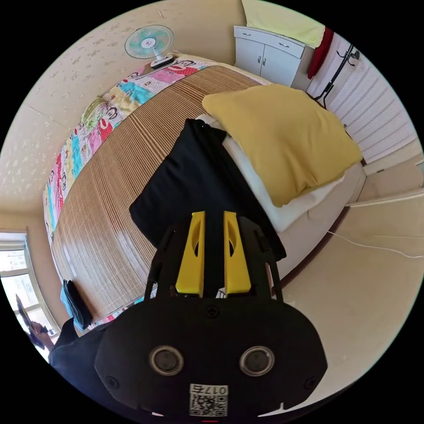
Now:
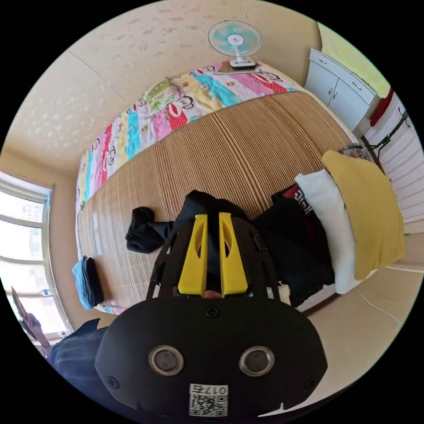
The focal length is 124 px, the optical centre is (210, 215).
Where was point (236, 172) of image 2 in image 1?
[150, 157]
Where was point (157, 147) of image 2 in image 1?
[93, 160]
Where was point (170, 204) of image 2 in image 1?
[107, 204]
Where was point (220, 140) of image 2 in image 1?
[136, 136]
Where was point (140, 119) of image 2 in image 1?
[80, 140]
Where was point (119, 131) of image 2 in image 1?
[66, 158]
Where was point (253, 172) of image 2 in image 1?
[163, 151]
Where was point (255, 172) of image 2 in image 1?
[165, 151]
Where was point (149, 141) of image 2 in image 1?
[88, 157]
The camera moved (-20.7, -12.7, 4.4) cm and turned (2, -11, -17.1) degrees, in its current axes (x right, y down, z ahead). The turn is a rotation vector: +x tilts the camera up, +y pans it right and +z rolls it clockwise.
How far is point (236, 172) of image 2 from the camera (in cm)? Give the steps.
In image 1: (150, 157)
Lens distortion: too large to triangulate
Depth ~ 51.0 cm
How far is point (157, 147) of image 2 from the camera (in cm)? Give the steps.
In image 1: (93, 160)
Lens distortion: too large to triangulate
Depth ~ 67.0 cm
